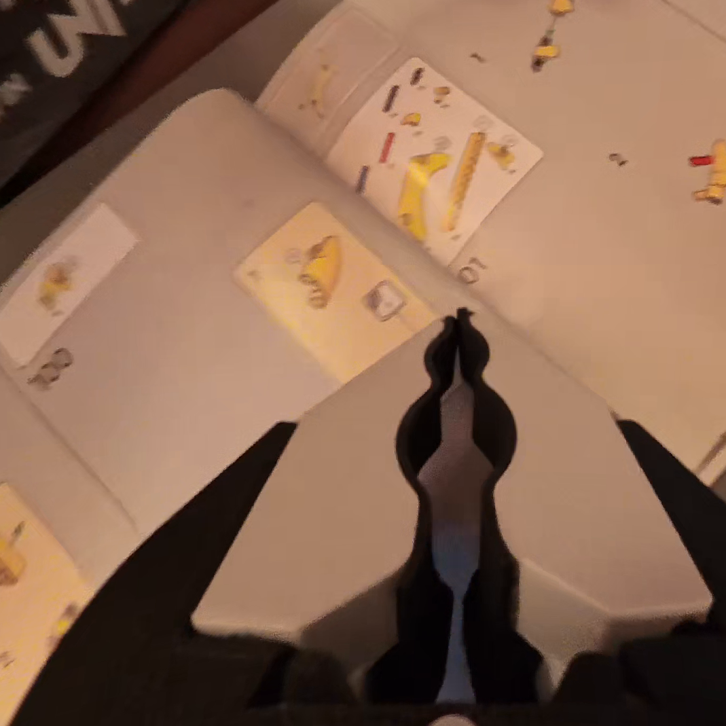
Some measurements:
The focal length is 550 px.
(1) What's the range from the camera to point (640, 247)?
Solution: Roughly 6.3 in
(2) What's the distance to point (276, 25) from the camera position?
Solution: Roughly 8.3 in
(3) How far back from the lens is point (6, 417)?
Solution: Roughly 7.4 in
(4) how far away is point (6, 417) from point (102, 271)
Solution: Roughly 2.1 in
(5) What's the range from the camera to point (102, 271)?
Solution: Roughly 7.2 in
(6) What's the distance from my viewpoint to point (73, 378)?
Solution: Roughly 7.2 in
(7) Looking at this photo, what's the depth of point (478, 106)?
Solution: Roughly 7.0 in
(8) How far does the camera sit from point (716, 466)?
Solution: Roughly 5.6 in
